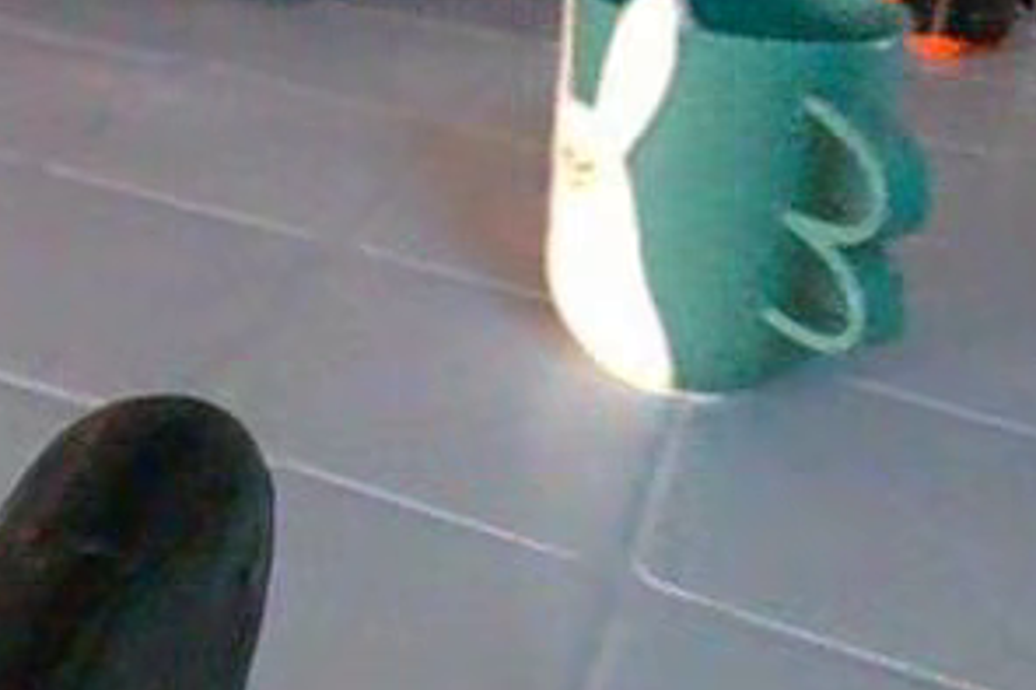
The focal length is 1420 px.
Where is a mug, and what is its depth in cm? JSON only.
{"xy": [736, 155], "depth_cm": 30.4}
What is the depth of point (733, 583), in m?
0.29
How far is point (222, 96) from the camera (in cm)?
50.0
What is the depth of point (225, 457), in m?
0.09
